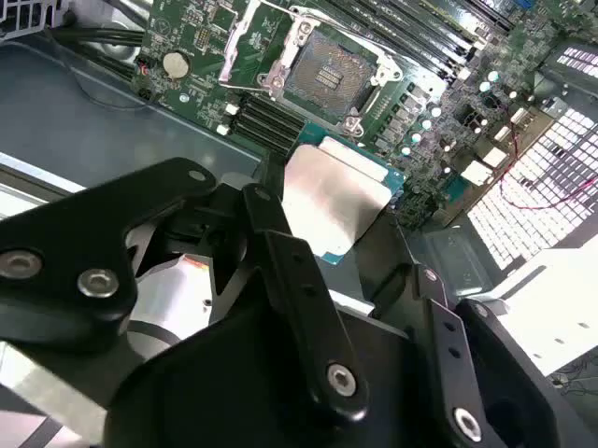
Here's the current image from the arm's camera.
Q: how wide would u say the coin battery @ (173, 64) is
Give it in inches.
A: Around 0.8 inches, I'd say.
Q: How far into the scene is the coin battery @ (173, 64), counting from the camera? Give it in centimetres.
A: 29.4 centimetres, roughly.
